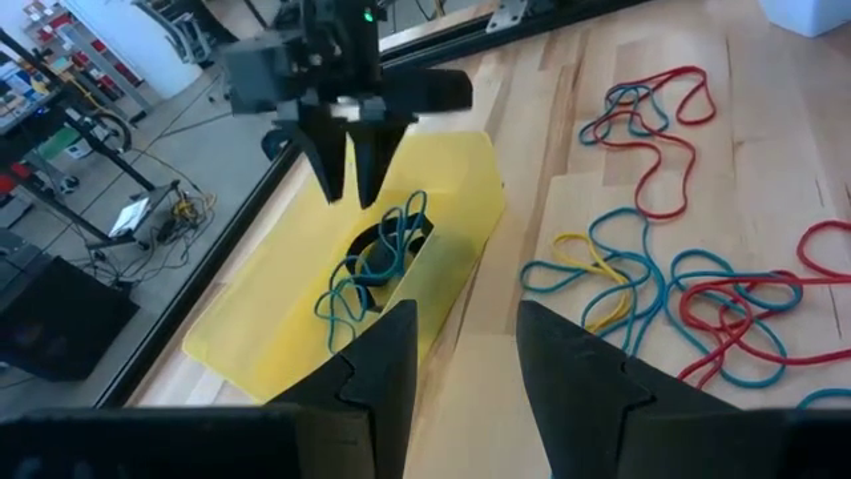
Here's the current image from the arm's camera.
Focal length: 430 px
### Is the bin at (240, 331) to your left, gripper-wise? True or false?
True.

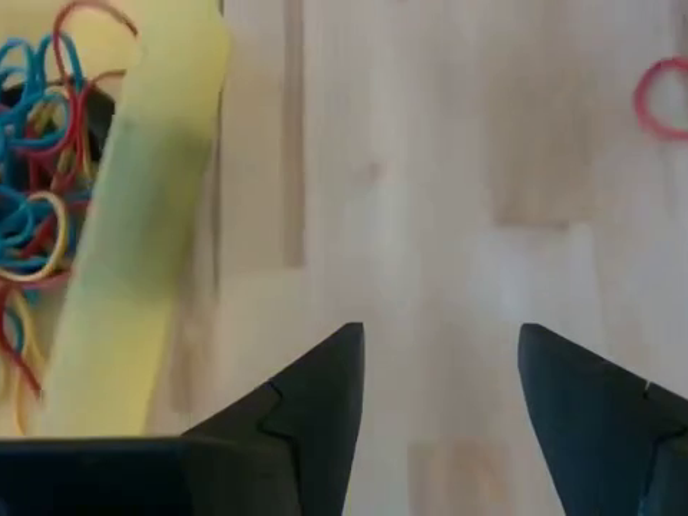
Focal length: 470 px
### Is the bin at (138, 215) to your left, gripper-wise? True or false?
True.

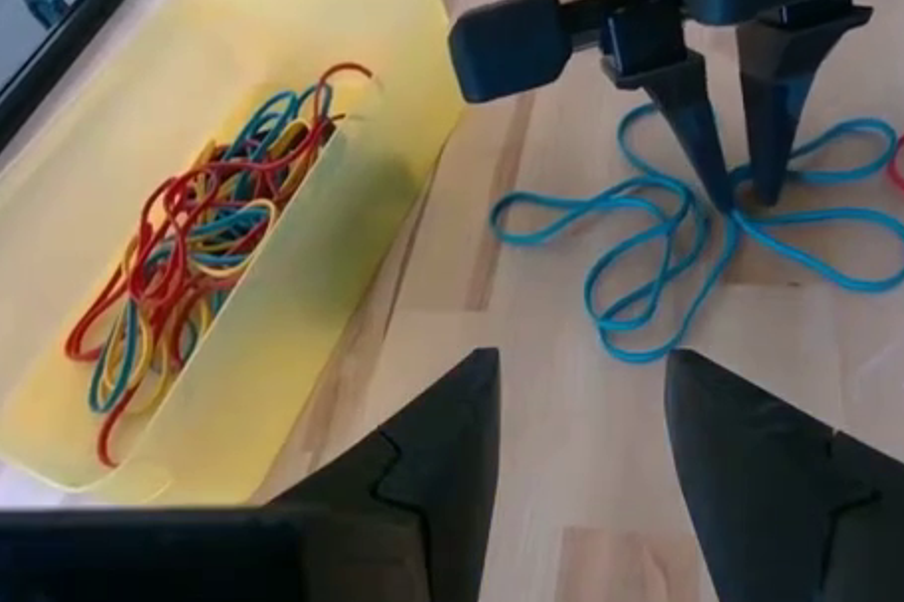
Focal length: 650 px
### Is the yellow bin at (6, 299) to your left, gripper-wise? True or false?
True.

